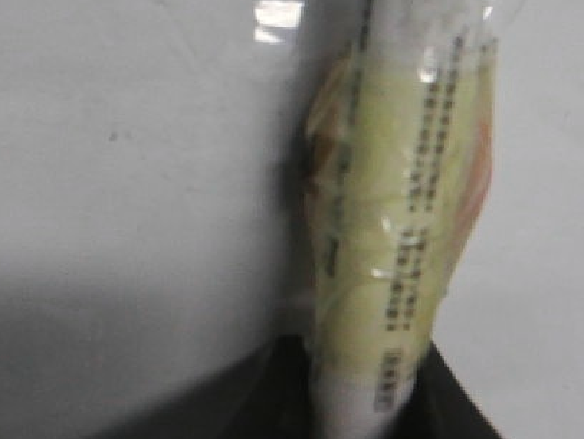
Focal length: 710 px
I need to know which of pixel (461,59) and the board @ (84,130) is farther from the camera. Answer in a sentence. Between pixel (461,59) and the board @ (84,130), the more distant from the lens is the board @ (84,130).
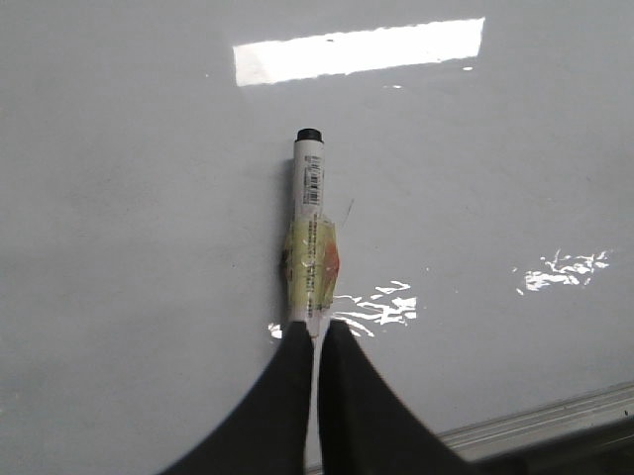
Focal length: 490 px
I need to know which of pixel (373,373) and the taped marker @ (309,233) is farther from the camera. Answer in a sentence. Between pixel (373,373) and the taped marker @ (309,233), the more distant from the lens is the taped marker @ (309,233).
